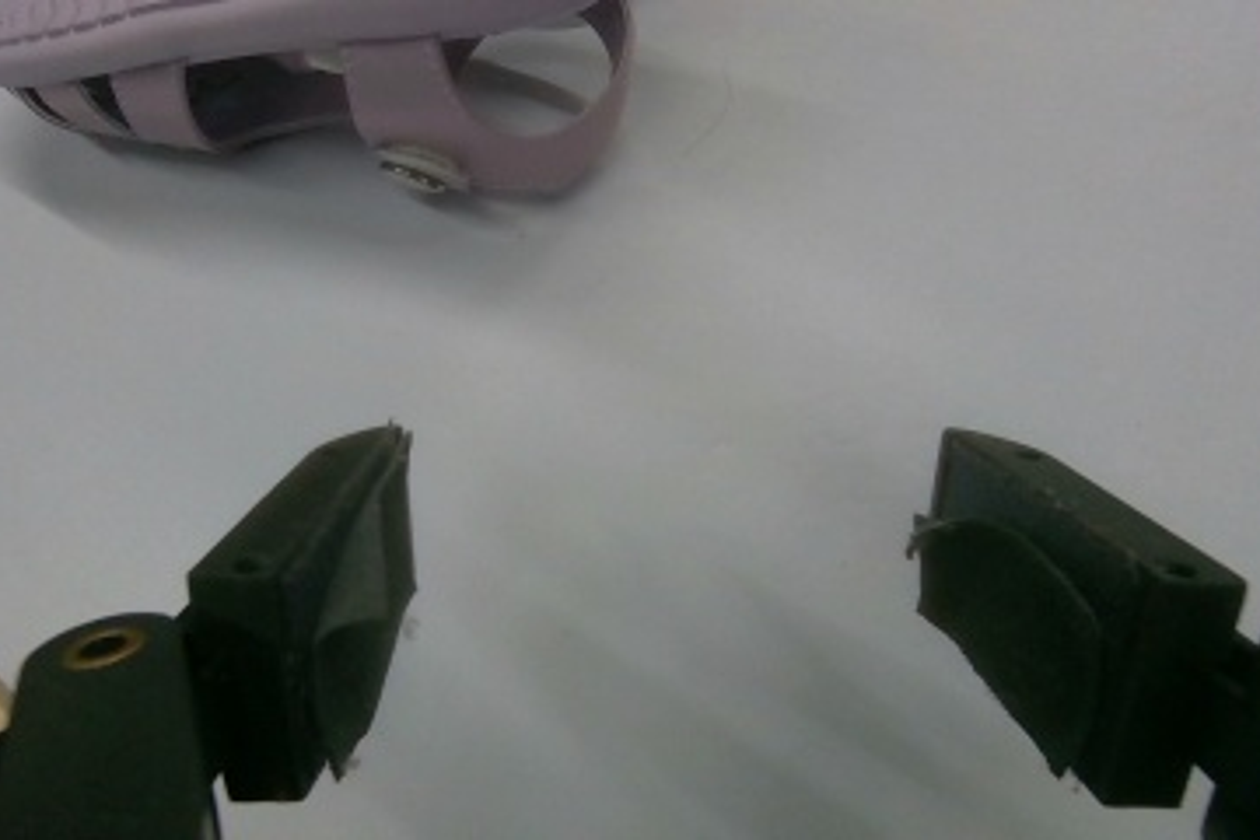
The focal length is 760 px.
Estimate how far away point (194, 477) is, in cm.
14.8
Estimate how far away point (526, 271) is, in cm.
17.8
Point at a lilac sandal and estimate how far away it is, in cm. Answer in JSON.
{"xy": [187, 75], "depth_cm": 16.5}
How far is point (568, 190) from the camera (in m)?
0.193
